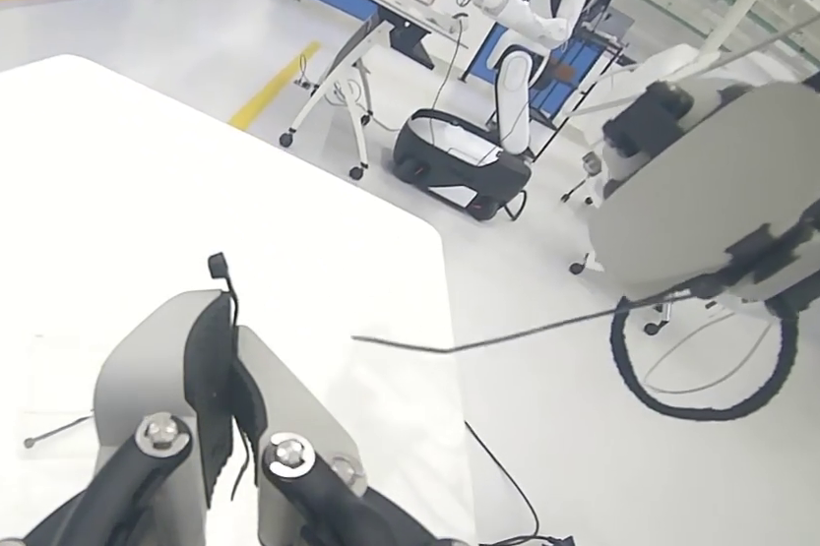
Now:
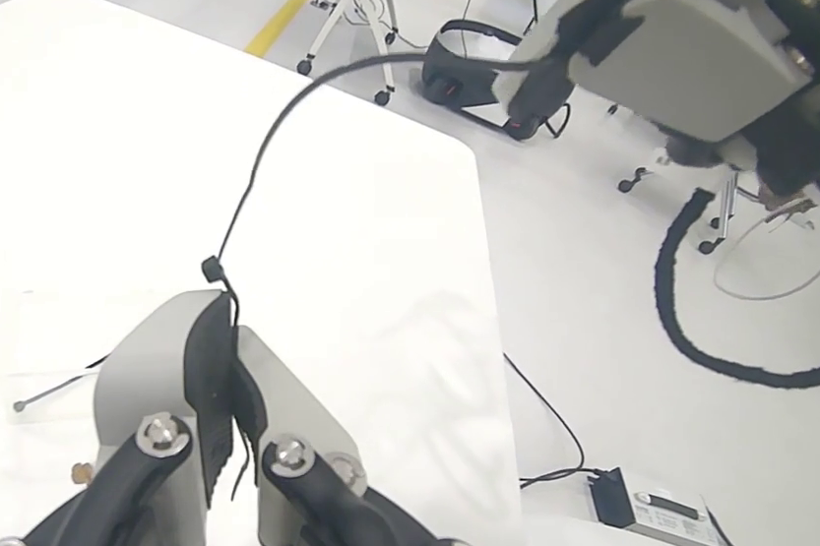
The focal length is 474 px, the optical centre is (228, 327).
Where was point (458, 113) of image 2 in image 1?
[425, 192]
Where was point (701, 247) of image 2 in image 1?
[646, 328]
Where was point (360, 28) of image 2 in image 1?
[338, 108]
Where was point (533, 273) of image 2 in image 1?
[490, 345]
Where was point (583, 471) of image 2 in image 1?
[538, 539]
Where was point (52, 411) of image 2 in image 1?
[60, 449]
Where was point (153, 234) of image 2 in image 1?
[153, 289]
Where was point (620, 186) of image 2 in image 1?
[571, 268]
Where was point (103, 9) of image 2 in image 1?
[113, 78]
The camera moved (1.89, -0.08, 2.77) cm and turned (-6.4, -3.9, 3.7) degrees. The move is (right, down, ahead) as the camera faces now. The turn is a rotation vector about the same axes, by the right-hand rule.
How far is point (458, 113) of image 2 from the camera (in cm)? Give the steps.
In image 1: (425, 192)
Lens distortion: small
Corrected for the turn = (425, 192) rotated by (6.4, 3.9, -3.7) degrees = (462, 113)
Disparity in x = 462 - 458 = 4 px, too small to triangulate
Depth by eye ≈ 231.3 cm
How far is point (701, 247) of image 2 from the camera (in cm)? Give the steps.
In image 1: (646, 328)
Lens distortion: too large to triangulate
Depth by eye ≈ 212.4 cm
